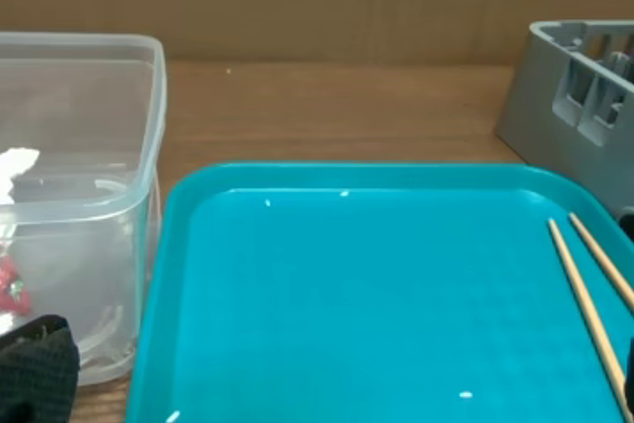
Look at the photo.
Query: Where is the teal tray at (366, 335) left-right relative to the gripper fingers, and how far, in mm?
Result: Right by 6 mm.
Query: How far past the fingertips, in the pointing direction, is the teal tray?
1: 161 mm
2: 78 mm
3: 330 mm
4: 676 mm
Result: 1
